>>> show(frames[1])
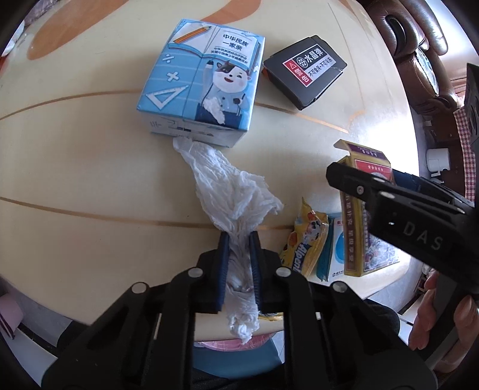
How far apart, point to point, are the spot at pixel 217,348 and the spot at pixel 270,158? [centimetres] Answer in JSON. {"value_cm": 45.1}
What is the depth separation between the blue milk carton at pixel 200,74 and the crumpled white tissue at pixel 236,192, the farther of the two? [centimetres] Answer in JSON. {"value_cm": 2.9}
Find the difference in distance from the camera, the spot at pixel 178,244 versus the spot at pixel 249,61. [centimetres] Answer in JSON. {"value_cm": 3.3}
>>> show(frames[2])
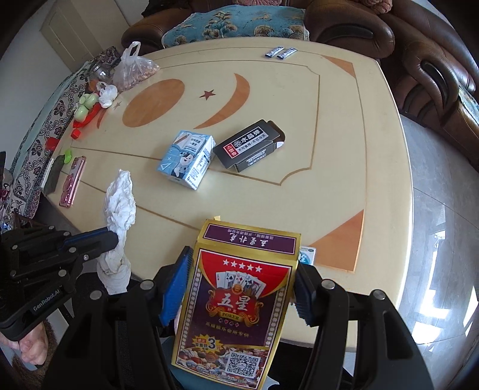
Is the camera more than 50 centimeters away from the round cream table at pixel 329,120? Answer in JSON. {"value": false}
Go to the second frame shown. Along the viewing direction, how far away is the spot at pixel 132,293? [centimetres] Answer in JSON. {"value_cm": 6.7}
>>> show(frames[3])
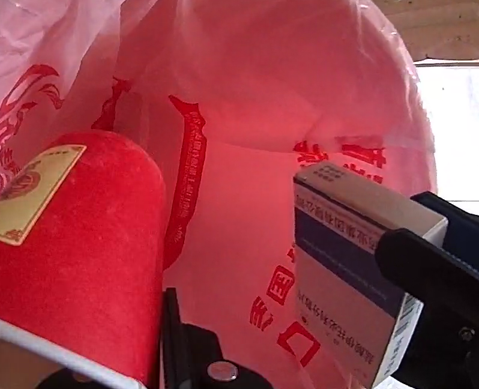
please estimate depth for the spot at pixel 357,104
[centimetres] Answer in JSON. {"value_cm": 18.6}
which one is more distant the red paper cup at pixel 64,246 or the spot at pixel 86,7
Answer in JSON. {"value": "spot at pixel 86,7"}
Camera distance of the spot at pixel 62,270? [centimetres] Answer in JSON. {"value_cm": 6.8}
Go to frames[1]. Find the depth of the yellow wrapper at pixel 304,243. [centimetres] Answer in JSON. {"value_cm": 12.3}
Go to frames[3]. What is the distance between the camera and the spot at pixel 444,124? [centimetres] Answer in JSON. {"value_cm": 65.5}
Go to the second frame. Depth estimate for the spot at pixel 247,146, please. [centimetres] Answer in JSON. {"value_cm": 27.5}
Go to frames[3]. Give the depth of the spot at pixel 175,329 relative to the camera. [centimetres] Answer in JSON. {"value_cm": 9.1}
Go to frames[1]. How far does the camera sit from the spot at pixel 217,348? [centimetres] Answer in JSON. {"value_cm": 32.9}
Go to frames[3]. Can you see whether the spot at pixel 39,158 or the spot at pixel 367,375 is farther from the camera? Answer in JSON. {"value": "spot at pixel 367,375"}
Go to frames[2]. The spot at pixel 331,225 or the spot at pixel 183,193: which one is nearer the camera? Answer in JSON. {"value": "spot at pixel 331,225"}
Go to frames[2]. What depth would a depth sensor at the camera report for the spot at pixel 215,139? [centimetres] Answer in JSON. {"value_cm": 32.5}
